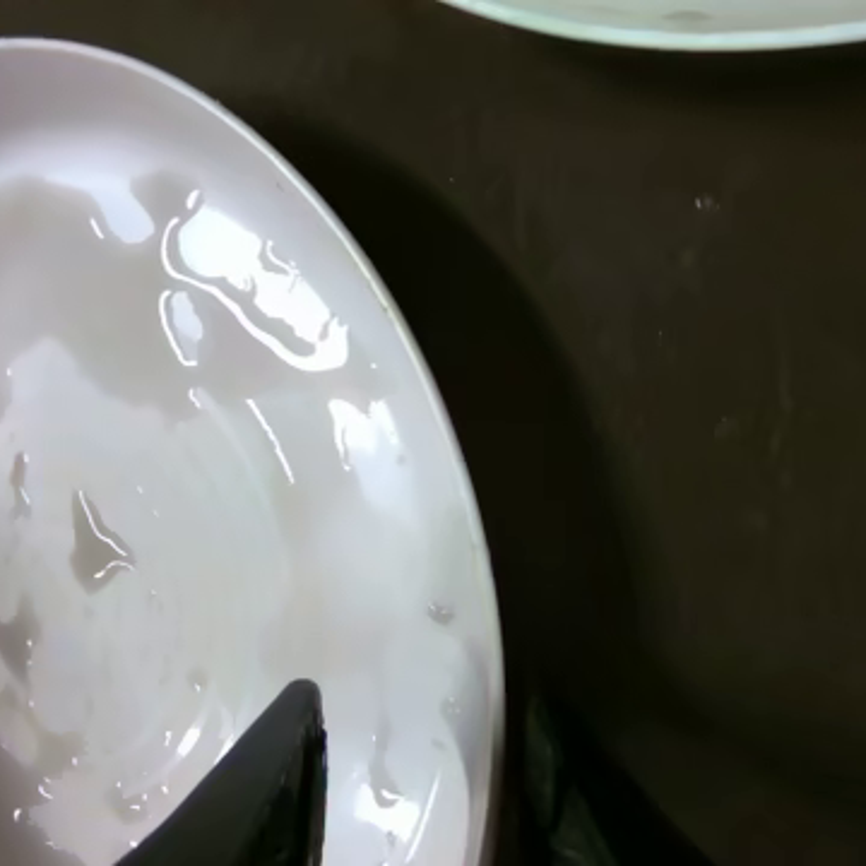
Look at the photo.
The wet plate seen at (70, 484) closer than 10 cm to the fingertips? yes
